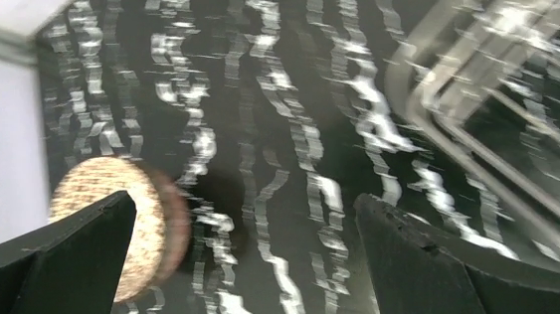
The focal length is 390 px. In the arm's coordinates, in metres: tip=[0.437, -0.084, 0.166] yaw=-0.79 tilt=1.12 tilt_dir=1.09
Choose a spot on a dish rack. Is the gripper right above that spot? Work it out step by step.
Dish rack: pixel (483, 58)
Where the gripper would land: (357, 209)
Gap right in the picture ≈ 0.086 m
Gap up in the picture ≈ 0.097 m
Picture right, in the arm's axes = (cos(yaw), sin(yaw)) = (cos(-0.79), sin(-0.79)) = (0.704, -0.710)
Picture up, in the arm's axes = (-sin(yaw), cos(yaw)) = (0.710, 0.704)
Move = gap right × picture right + gap up × picture up = 0.086 × (0.704, -0.710) + 0.097 × (0.710, 0.704) = (0.129, 0.007) m
Target = tip + move = (0.437, -0.084) + (0.129, 0.007) = (0.566, -0.077) m
Distance to move = √(0.129² + 0.007²) = 0.129 m
Lined up (within 0.02 m)? 0.129 ≥ 0.02, so no
